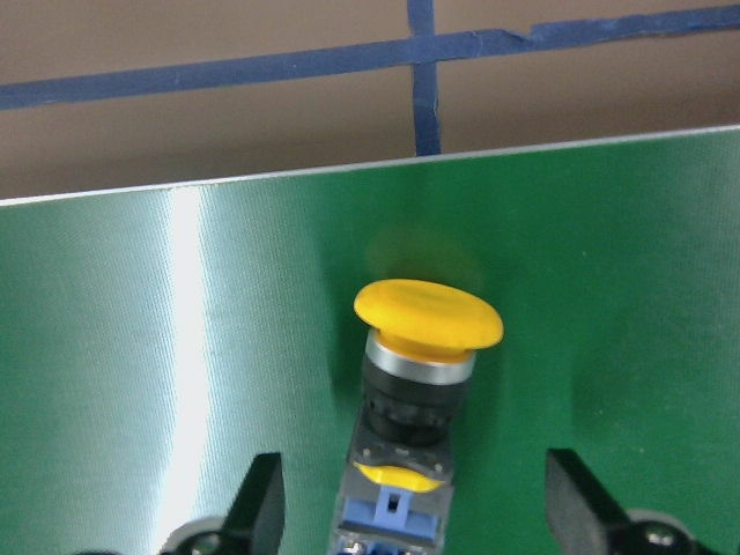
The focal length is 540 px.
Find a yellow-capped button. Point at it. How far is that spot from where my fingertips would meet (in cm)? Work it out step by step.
Where the fingertips would meet: at (412, 472), depth ≈ 16.0 cm
Yellow-capped button: at (424, 320), depth ≈ 14.6 cm
Ahead = object depth − fingertip depth = 14.6 − 16.0 = -1.4 cm
Right of the fingertips ≈ 0.2 cm
Down from the fingertips ≈ -4.6 cm
Total distance = √(ahead² + right² + down²) = √((-1.4)² + 0.2² + (-4.6)²) = 4.8 cm
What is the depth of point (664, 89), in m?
0.20
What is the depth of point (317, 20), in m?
0.21
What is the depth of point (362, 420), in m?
0.16
